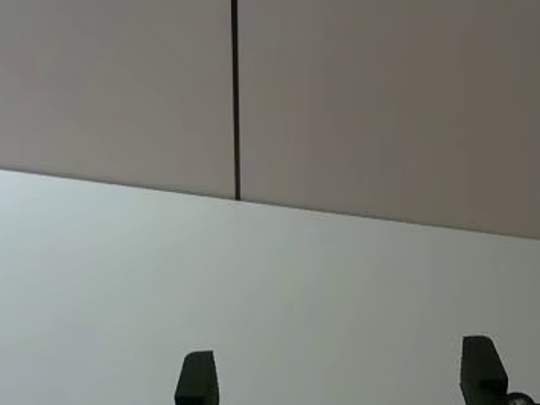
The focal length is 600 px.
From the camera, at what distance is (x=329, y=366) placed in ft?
1.325

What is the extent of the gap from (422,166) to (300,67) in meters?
0.124

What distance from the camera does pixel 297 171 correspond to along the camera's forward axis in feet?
1.602

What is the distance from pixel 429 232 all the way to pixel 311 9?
0.213 meters

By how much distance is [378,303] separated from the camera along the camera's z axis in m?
0.440

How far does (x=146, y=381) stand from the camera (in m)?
0.397

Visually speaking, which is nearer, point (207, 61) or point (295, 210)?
point (207, 61)

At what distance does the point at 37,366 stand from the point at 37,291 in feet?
0.210

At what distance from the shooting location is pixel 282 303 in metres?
0.441

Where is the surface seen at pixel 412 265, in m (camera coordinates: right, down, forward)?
(0.114, 0.050, 0.467)

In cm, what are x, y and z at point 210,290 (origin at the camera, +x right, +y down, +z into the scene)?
(-4.3, 6.4, 45.1)

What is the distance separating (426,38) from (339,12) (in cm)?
6.0

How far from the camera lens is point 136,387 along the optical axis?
39.4 cm

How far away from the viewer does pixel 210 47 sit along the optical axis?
425 millimetres

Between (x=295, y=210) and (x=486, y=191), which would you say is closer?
(x=486, y=191)

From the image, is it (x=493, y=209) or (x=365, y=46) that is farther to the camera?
(x=493, y=209)

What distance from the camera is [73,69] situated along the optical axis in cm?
46.2

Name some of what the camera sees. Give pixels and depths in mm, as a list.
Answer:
- table (26, 276): 460 mm
